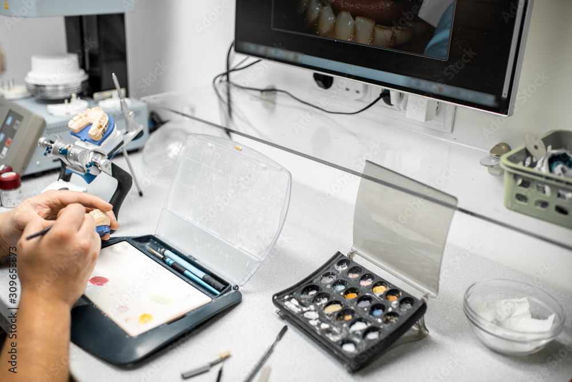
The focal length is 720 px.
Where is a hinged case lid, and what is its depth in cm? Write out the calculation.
Pixel: (225, 206)
Opposite edges: (213, 136), (237, 284)
Span in the image = sqrt((237 - 213)^2 + (284 - 136)^2) = 150 px
Physical span ≈ 21.7 cm
Depth = focal length * physical span / span in the image = 720 * 21.7 / 150 = 104.2 cm
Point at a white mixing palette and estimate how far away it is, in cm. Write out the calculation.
Pixel: (139, 290)
Opposite edges: (92, 272), (193, 309)
Span in the image = sqrt((193 - 92)^2 + (309 - 272)^2) = 108 px
Physical span ≈ 14.3 cm
Depth = focal length * physical span / span in the image = 720 * 14.3 / 108 = 95.3 cm
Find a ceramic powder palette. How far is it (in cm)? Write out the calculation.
Pixel: (360, 291)
Opposite edges: (328, 351), (425, 186)
Span in the image = sqrt((425 - 328)^2 + (351 - 186)^2) = 191 px
Physical span ≈ 24.9 cm
Depth = focal length * physical span / span in the image = 720 * 24.9 / 191 = 93.9 cm
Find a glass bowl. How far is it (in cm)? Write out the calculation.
Pixel: (508, 334)
Opposite edges: (464, 302), (560, 331)
Span in the image = sqrt((560 - 464)^2 + (331 - 302)^2) = 100 px
Physical span ≈ 12.7 cm
Depth = focal length * physical span / span in the image = 720 * 12.7 / 100 = 91.4 cm
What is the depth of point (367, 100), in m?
1.230
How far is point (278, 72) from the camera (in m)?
1.372
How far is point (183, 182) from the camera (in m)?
1.101
